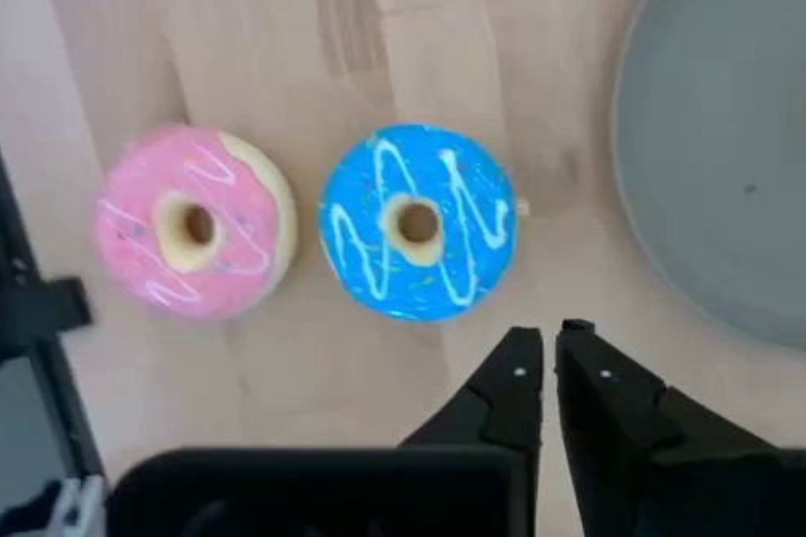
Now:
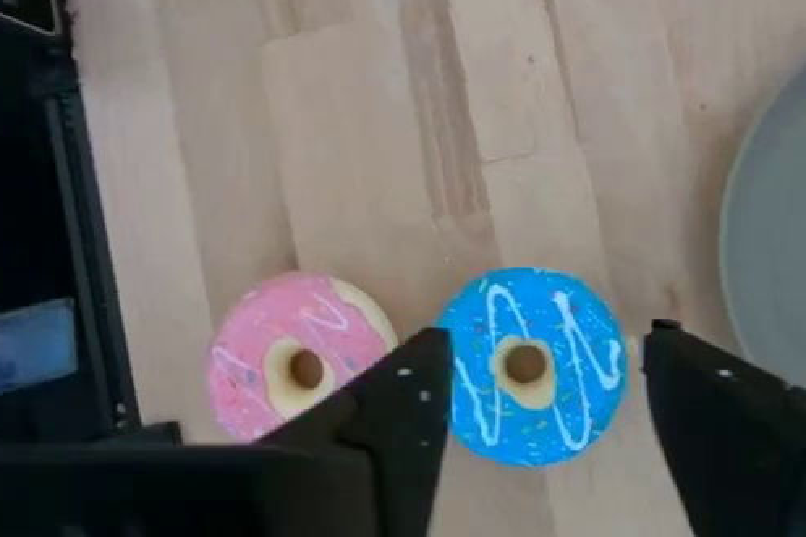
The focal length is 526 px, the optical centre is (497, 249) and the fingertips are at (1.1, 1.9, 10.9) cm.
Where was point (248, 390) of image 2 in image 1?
[137, 243]
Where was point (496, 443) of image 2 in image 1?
[384, 298]
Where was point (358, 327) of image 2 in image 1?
[245, 181]
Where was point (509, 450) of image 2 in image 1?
[397, 304]
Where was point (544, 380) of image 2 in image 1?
[435, 239]
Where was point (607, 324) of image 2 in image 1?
[496, 184]
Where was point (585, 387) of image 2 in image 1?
[471, 245]
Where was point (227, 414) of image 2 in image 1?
[118, 267]
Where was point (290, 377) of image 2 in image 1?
[184, 232]
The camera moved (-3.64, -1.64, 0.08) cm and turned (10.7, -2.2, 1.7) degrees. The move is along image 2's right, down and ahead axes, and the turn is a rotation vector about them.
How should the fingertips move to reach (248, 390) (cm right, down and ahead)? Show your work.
Match in image 1: (137, 243)
Lens distortion: small
Without the rotation = (137, 243) rotated by (-10.7, 2.2, -1.7) degrees = (162, 351)
Parallax in x = 162 - 248 = -86 px
Pixels from centre = 162 - 497 = -335 px
Depth = (focal length × move right - pixels from centre × move ahead) / parallax = (526 × (-3.64) - (-335) × 0.08) / (-86) = (-1914.64 - (-26.8)) / (-86) = -1887.84 / (-86) = 22.0 cm
Right of the camera = (x - centre x) × depth / focal length = (248 - 497) × 22.0 / 526 = -10.4 cm
Down from the camera = (y - centre y) × depth / focal length = (390 - 249) × 22.0 / 526 = 5.9 cm
From the fingertips = (right, down, depth) - fingertips = (-10.4, 5.9, 22.0) - (1.1, 1.9, 10.9) = (-11.5, 4.0, 11.1) cm
Between the fingers? no
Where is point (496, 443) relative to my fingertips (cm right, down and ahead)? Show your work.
Match in image 1: (384, 298)
Lens distortion: small
Without the rotation = (384, 298) rotated by (-10.7, 2.2, -1.7) degrees = (404, 402)
Parallax in x = 404 - 496 = -92 px
Pixels from centre = 404 - 497 = -93 px
Depth = (focal length × move right - pixels from centre × move ahead) / parallax = (526 × (-3.64) - (-93) × 0.08) / (-92) = (-1914.64 - (-7.44)) / (-92) = -1907.2 / (-92) = 20.7 cm
Right of the camera = (x - centre x) × depth / focal length = (496 - 497) × 20.7 / 526 = 0.0 cm
Down from the camera = (y - centre y) × depth / focal length = (443 - 249) × 20.7 / 526 = 7.6 cm
From the fingertips = (right, down, depth) - fingertips = (0.0, 7.6, 20.7) - (1.1, 1.9, 10.9) = (-1.1, 5.7, 9.8) cm
Between the fingers? no
